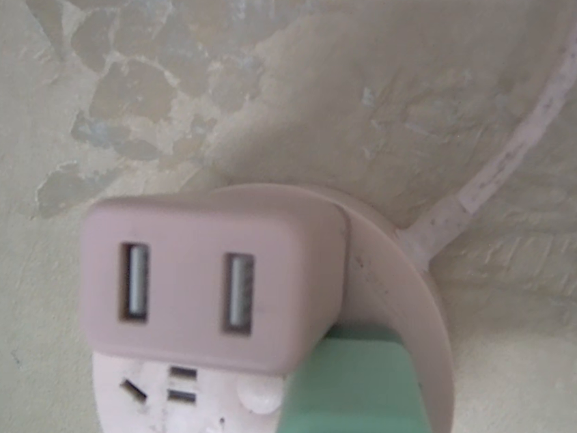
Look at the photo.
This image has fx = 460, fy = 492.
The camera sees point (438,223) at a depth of 13.6 centimeters.
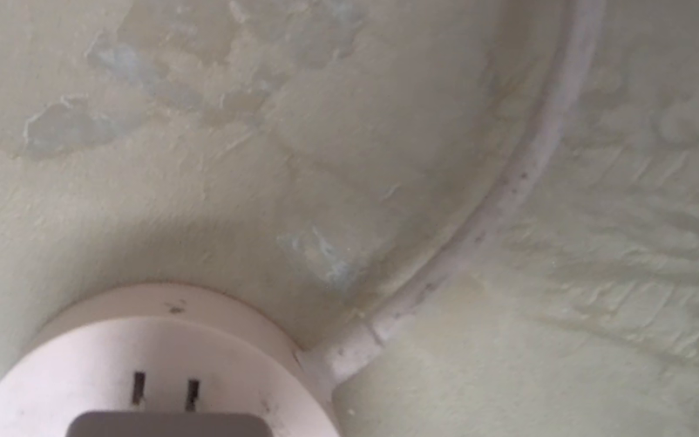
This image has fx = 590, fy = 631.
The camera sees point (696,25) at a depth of 17.3 centimeters.
